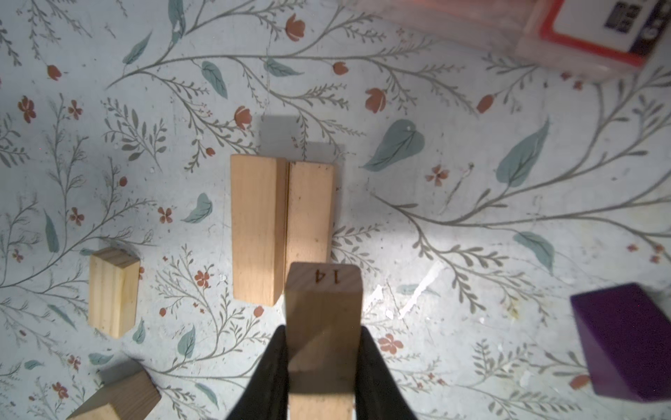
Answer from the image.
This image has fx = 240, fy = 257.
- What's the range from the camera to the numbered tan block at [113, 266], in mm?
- Somewhere near 167 millimetres.
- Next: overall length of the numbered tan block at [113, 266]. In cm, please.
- About 6.3 centimetres, I think.
